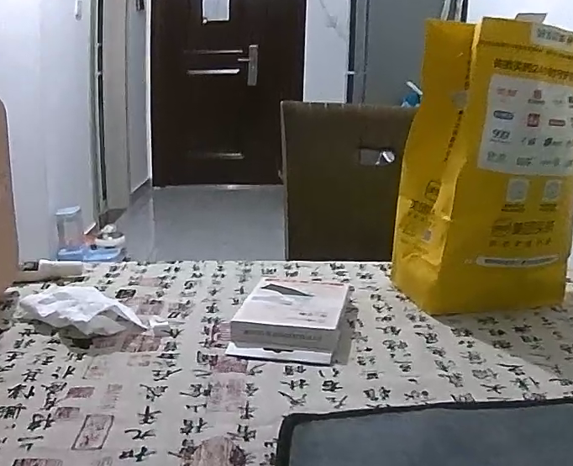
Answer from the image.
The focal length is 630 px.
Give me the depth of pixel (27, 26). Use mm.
2575
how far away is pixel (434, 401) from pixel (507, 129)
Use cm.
26.8
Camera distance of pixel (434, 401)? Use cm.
46.3
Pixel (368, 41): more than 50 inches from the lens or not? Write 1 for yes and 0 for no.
1
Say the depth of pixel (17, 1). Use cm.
254.5
